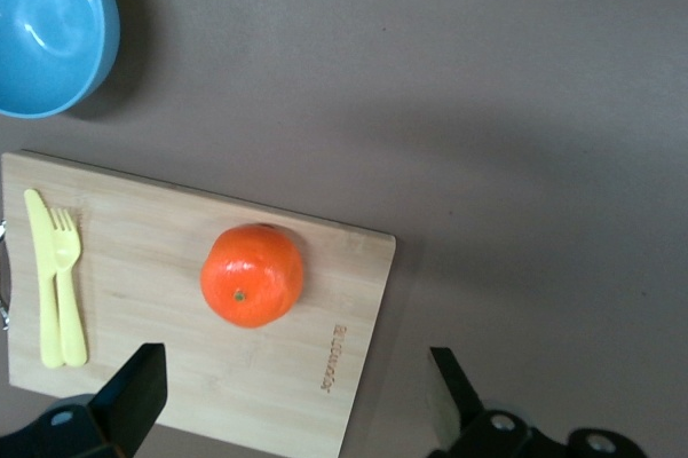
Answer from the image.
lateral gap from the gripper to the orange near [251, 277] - left: 41mm
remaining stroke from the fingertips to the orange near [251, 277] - 142mm
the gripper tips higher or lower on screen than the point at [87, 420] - higher
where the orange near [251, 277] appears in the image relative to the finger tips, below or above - above
